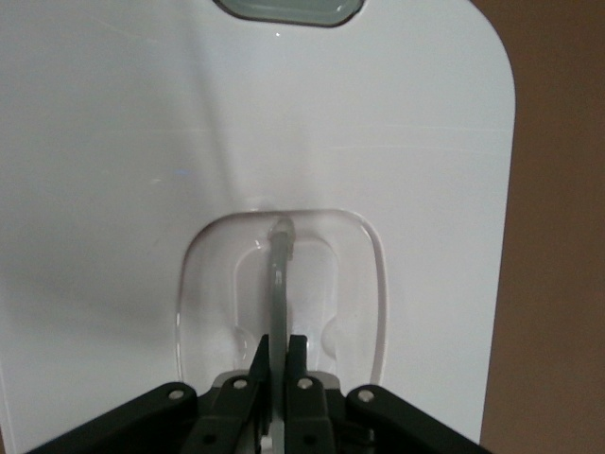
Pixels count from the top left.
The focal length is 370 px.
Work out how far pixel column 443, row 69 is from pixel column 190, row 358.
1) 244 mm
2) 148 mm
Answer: 1
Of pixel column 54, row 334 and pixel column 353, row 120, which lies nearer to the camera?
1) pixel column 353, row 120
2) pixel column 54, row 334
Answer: 2
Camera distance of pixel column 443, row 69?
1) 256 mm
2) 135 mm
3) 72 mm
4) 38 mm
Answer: 1
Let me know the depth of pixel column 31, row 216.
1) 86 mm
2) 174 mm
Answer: 2
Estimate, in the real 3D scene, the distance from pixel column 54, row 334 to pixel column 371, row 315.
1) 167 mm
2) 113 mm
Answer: 1
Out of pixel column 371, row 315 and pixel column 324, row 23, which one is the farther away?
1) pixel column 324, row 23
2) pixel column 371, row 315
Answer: 1
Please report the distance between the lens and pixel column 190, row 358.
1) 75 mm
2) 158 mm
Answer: 2
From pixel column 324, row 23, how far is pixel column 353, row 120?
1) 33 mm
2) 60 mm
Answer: 2
